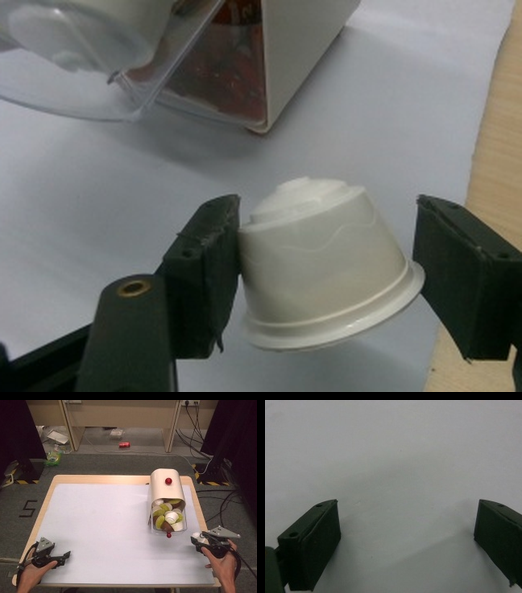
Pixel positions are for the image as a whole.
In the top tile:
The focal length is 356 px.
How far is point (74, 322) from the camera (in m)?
0.158
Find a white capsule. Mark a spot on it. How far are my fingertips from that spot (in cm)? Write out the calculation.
Where the fingertips would meet: pixel (323, 216), depth ≈ 11.2 cm
White capsule: pixel (325, 262), depth ≈ 8.3 cm
Ahead = object depth - fingertip depth = 8.3 - 11.2 = -2.9 cm
Right of the fingertips ≈ -0.2 cm
Down from the fingertips ≈ 0.9 cm
Distance = sqrt(ahead^2 + right^2 + down^2) = sqrt((-2.9)^2 + (-0.2)^2 + 0.9^2) = 3.0 cm
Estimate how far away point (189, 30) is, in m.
0.115
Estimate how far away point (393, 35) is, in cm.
28.7
